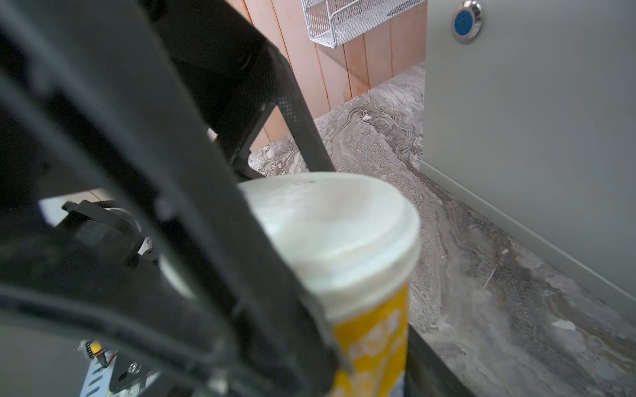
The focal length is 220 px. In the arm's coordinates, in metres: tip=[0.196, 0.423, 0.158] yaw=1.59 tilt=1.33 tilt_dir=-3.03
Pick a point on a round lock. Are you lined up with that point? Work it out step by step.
Round lock: at (467, 17)
Where the gripper would land if lowered vertically: (356, 389)
Error right in the picture ≈ 0.146 m
Error up in the picture ≈ 0.170 m
Picture right, in the arm's axes = (cos(yaw), sin(yaw)) = (cos(1.59), sin(1.59)) = (-0.019, 1.000)
Picture up, in the arm's axes = (-sin(yaw), cos(yaw)) = (-1.000, -0.019)
Move = error right × picture right + error up × picture up = 0.146 × (-0.019, 1.000) + 0.170 × (-1.000, -0.019) = (-0.173, 0.143) m
Goal = tip + move = (0.196, 0.423) + (-0.173, 0.143) = (0.023, 0.566) m
Distance to move = √((-0.173)² + 0.143²) = 0.224 m
Lined up (within 0.02 m)? 0.224 ≥ 0.02, so no
